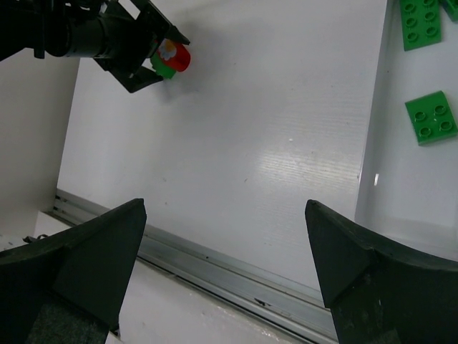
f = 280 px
[request] What's the camera depth reading for the green lego at (430,111)?
[reply] 26.1 cm
[request] Is the green lego at (430,111) further left than the gripper is? True or false?
[reply] False
